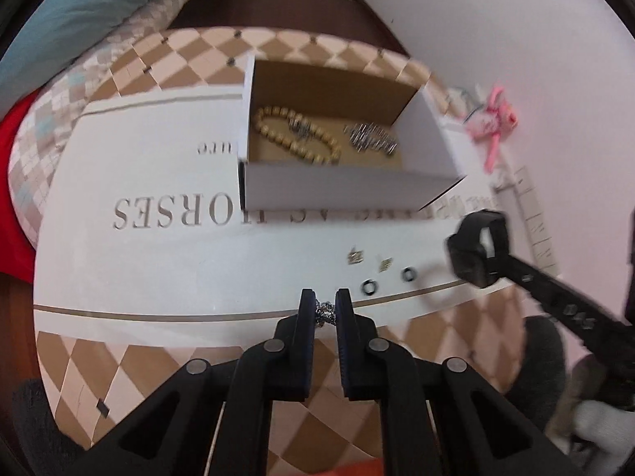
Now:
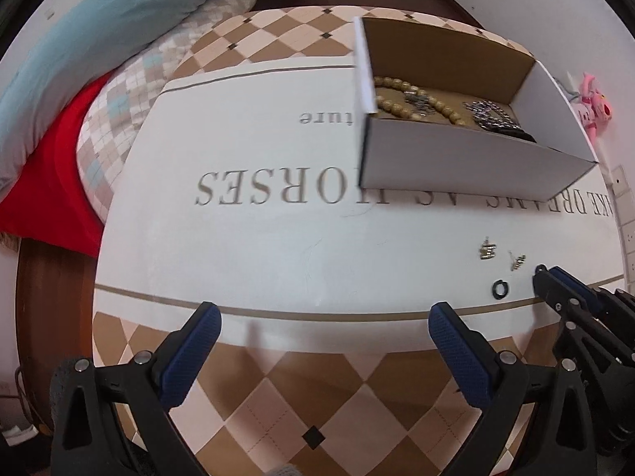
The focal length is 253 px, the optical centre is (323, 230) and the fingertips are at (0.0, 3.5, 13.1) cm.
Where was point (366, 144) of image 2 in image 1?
[240, 180]
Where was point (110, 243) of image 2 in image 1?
[43, 266]
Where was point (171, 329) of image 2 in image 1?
[105, 339]
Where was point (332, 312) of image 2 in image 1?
[224, 313]
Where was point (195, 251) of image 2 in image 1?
[115, 270]
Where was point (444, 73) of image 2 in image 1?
[328, 102]
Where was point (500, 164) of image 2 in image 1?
[360, 187]
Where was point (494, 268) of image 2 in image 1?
[362, 271]
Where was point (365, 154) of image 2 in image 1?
[241, 187]
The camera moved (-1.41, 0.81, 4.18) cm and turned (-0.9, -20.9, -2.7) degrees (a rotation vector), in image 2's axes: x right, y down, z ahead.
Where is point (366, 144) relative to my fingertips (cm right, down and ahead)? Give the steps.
In image 1: (240, 180)
Lens distortion: small
Without the rotation = (240, 180) rotated by (0.9, 20.9, 2.7) degrees = (337, 177)
Shift in y = 177 − 144 = 33 px
Pixels from centre = 177 − 230 = -53 px
Depth = (focal length × move down − pixels from centre × move ahead) / shift = (253 × 0.81 − (-53) × 4.18) / 33 = (204.93 − (-221.54)) / 33 = 426.47 / 33 = 12.9 cm
Right of the camera ≈ 2.3 cm
Down from the camera ≈ -4.6 cm
Offset = (right, down, depth) − fingertips = (2.3, -4.6, 12.9) − (0.0, 3.5, 13.1) = (2.3, -8.1, -0.2) cm
Is that point where the fingertips would close? no
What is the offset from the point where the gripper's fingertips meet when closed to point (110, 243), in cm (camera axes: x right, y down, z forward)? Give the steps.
In image 1: (43, 266)
Lens distortion: too large to triangulate
Depth by eye ≈ 17.0 cm
Right of the camera ≈ -19.5 cm
Down from the camera ≈ 1.2 cm
Offset = (right, down, depth) − fingertips = (-19.5, 1.2, 17.0) − (0.0, 3.5, 13.1) = (-19.5, -2.3, 3.9) cm
Is that point where the fingertips would close? no
